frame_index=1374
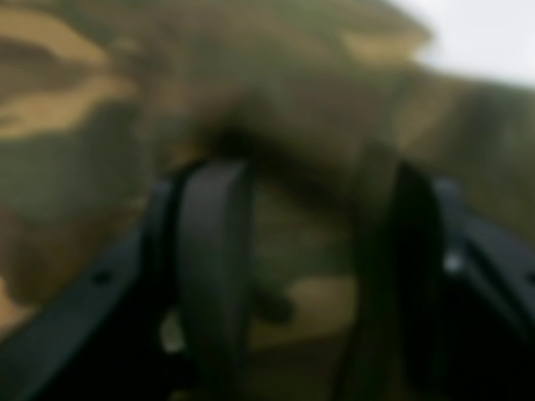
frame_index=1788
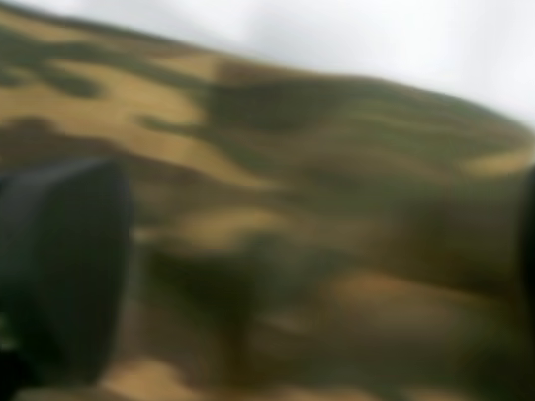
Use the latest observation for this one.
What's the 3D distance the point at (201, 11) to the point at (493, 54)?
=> 8.9 cm
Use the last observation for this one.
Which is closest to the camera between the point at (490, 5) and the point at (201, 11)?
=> the point at (490, 5)
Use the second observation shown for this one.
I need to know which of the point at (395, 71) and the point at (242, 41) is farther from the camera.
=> the point at (242, 41)
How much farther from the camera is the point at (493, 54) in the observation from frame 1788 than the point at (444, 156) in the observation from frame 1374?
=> 2.4 cm
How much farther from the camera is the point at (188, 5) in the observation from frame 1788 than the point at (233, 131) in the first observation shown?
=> 6.0 cm
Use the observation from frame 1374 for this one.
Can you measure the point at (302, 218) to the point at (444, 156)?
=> 3.1 cm
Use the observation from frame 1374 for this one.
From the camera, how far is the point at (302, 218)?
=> 10.9 cm
